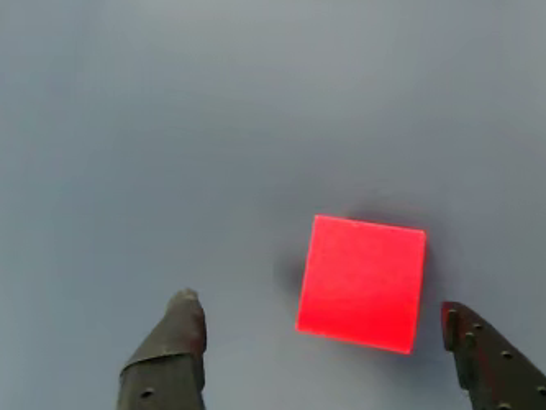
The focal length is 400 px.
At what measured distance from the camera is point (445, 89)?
15.4 centimetres

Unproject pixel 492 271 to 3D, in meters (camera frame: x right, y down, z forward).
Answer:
(0.081, 0.025, 0.141)

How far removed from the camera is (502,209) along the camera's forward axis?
0.464 feet

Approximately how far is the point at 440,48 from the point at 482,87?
0.03 metres

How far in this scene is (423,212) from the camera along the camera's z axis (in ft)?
0.50

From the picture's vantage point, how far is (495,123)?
0.14 m

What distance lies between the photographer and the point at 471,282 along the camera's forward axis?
0.469ft

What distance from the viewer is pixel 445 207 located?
5.87 inches

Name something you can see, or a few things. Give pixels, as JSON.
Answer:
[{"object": "red cube", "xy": [361, 279]}]

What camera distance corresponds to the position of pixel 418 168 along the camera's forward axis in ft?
0.51

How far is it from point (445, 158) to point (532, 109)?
1.59 inches

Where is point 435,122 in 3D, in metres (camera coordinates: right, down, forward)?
(0.066, -0.033, 0.154)

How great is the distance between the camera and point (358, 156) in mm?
161
